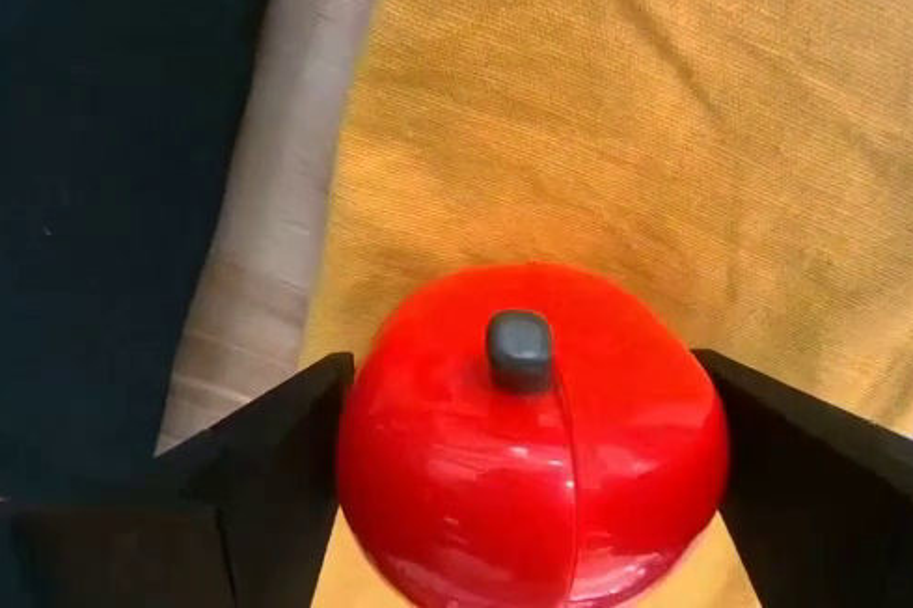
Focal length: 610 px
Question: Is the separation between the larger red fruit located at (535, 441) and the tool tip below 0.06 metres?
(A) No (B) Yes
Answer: (B) Yes

